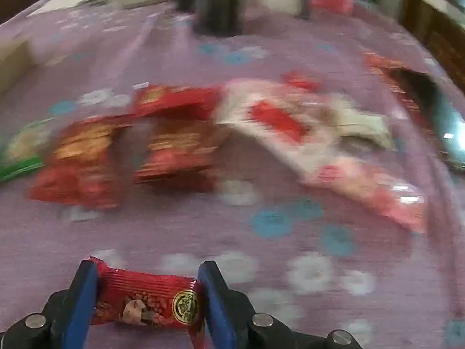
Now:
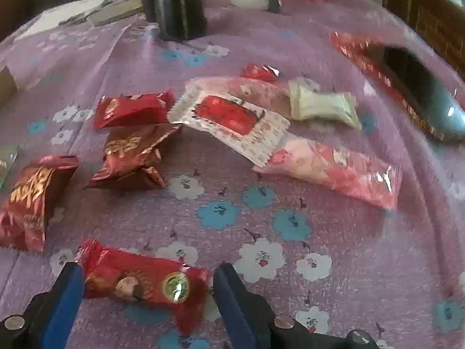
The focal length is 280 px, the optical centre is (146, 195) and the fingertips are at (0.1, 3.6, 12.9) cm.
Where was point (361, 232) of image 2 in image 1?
[394, 252]
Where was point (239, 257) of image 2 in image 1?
[290, 269]
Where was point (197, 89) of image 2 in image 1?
[246, 90]
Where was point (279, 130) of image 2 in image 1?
[330, 144]
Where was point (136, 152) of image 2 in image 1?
[194, 149]
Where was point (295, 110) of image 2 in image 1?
[339, 125]
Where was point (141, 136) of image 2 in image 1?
[198, 133]
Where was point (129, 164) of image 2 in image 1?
[189, 162]
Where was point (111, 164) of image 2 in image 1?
[169, 159]
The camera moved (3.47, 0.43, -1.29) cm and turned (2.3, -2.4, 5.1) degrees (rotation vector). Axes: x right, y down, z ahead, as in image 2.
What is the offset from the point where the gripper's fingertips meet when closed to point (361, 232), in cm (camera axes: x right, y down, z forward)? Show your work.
In image 1: (394, 252)
Lens distortion: too large to triangulate
Depth by eye ≈ 11.8 cm
Right of the camera ≈ 11.7 cm
Down from the camera ≈ 2.0 cm
From the fingertips = (right, down, depth) − fingertips = (11.7, 2.0, 11.8) − (0.1, 3.6, 12.9) = (11.6, -1.6, -1.1) cm
Between the fingers? no
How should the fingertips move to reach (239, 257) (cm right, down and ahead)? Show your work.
In image 1: (290, 269)
Lens distortion: too large to triangulate
Depth by eye ≈ 13.1 cm
Right of the camera ≈ 4.6 cm
Down from the camera ≈ 3.1 cm
From the fingertips = (right, down, depth) − fingertips = (4.6, 3.1, 13.1) − (0.1, 3.6, 12.9) = (4.5, -0.5, 0.2) cm
Between the fingers? maybe
